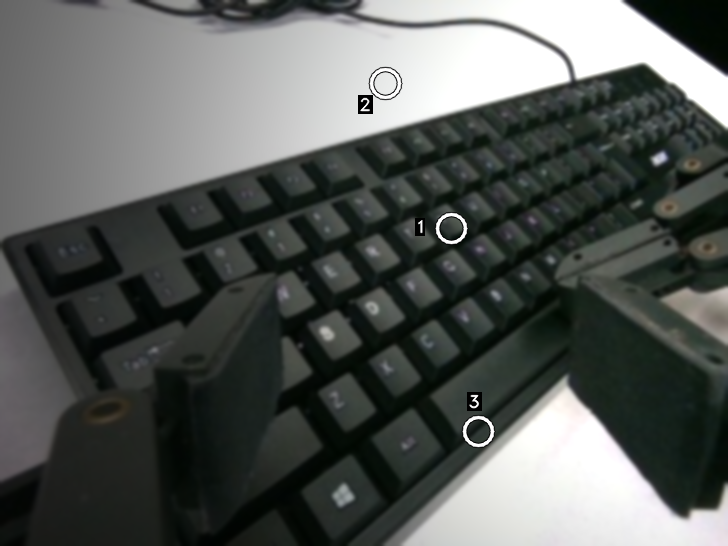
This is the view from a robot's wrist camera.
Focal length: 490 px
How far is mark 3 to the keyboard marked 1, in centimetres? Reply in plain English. In the real scene, mark 3 and the keyboard marked 1 are separated by 7.8 cm, point to point.
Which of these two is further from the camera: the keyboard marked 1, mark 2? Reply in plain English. Measured from the camera, the farther of the keyboard marked 1 and mark 2 is mark 2.
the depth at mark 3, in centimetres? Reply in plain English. From the lens, mark 3 is about 15.3 cm away.
